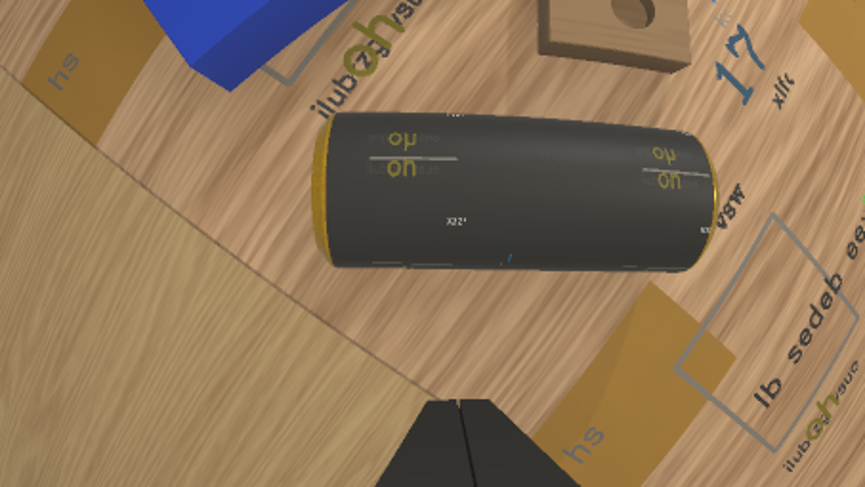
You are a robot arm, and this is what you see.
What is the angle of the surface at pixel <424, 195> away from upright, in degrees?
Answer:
85
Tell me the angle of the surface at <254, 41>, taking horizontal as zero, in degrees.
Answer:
90
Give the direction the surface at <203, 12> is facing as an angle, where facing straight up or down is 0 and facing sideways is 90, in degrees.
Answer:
0
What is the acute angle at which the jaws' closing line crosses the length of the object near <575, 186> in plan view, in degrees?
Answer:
1
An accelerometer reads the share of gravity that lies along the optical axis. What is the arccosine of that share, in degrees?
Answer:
4
